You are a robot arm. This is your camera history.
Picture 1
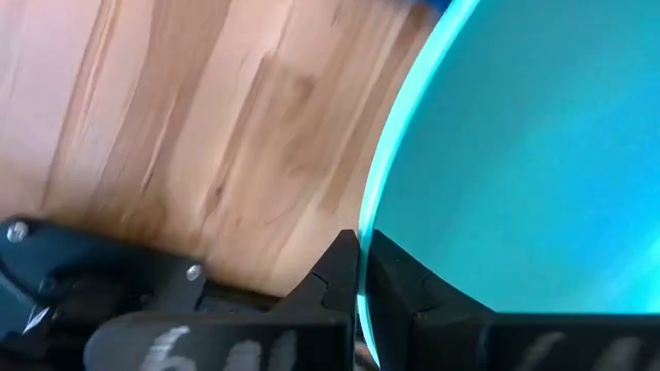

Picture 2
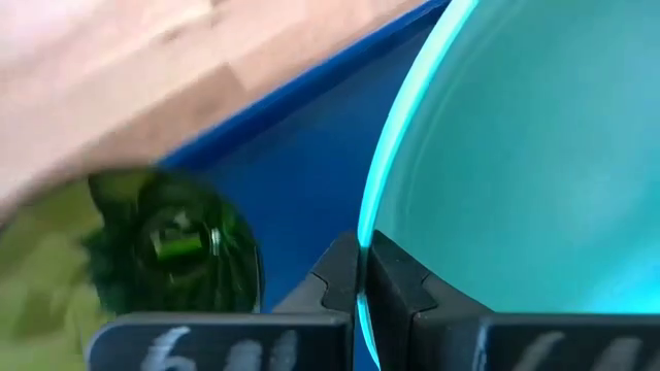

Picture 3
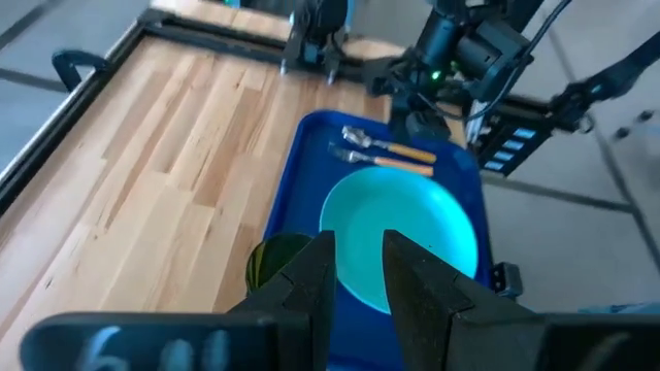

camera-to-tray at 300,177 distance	59 cm
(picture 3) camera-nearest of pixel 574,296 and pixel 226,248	Pixel 226,248
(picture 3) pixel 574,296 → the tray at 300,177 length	173 cm
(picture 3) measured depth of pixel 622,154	234 cm
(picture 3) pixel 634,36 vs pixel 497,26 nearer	Pixel 497,26
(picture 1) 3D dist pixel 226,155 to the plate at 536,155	21 cm
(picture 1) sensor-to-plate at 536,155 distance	12 cm
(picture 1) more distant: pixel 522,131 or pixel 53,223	Pixel 53,223
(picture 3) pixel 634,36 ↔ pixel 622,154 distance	177 cm
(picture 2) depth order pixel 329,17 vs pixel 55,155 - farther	Pixel 329,17
